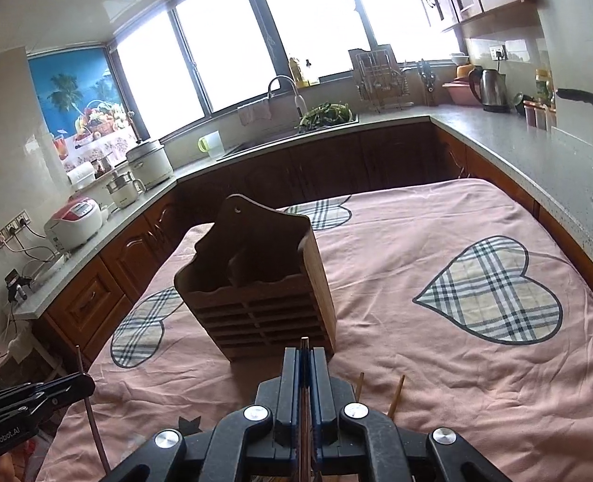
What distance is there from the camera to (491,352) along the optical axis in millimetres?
234

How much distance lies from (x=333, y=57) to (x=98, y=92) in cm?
186.4

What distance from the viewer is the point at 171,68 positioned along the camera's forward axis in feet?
6.361

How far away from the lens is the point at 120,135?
6.567ft

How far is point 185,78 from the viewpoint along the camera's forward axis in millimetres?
1977

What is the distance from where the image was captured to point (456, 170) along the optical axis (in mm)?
969

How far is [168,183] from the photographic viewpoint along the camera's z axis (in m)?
1.626

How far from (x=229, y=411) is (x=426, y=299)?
27.5 cm

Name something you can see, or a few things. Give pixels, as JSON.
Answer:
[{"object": "kitchen windows", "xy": [295, 49]}]

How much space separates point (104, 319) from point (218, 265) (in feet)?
3.366

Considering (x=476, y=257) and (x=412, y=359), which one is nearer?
(x=412, y=359)

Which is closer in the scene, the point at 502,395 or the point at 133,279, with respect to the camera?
the point at 502,395

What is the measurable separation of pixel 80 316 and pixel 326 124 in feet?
4.906

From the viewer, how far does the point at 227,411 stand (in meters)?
0.275

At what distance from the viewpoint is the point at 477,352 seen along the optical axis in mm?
243

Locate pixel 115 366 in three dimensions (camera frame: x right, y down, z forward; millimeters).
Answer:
(-314, 203, 390)

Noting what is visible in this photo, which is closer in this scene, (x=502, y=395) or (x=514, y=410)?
(x=514, y=410)

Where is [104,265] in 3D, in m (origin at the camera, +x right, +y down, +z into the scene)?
(-0.842, 0.076, 1.062)
